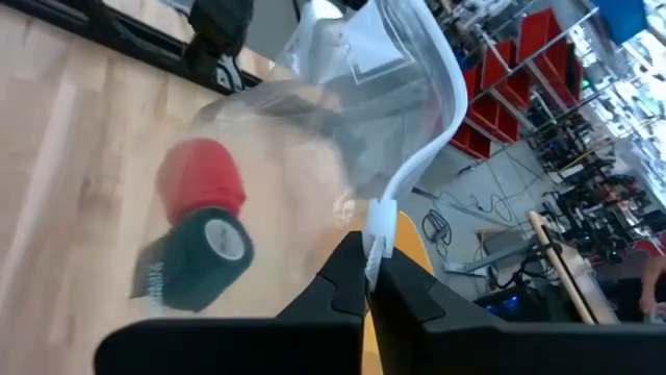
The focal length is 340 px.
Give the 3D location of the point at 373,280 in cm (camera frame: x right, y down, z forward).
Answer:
(1.0, 2.3, 8.7)

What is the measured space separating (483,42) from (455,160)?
4.214 ft

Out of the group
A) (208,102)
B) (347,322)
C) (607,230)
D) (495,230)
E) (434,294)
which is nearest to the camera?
(347,322)

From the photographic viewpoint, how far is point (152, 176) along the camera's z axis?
1.497 ft

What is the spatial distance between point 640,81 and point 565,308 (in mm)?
3008

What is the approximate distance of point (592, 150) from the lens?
4.09m

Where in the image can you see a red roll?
[200, 175]

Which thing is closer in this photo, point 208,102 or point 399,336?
point 399,336

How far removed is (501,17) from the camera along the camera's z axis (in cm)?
282.7

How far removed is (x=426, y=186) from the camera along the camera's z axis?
3063mm

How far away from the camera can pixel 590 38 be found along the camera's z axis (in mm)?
2518

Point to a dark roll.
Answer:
(198, 257)

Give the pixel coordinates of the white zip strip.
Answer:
(457, 102)

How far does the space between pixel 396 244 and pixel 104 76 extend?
530 mm

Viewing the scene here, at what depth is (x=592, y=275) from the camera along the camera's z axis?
7.869 ft

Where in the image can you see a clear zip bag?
[312, 135]

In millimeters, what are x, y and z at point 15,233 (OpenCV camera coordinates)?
(-316, 43, 330)

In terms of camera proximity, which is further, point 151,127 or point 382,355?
point 151,127

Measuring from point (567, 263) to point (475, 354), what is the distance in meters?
2.61

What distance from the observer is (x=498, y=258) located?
2618 millimetres

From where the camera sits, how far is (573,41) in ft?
8.29
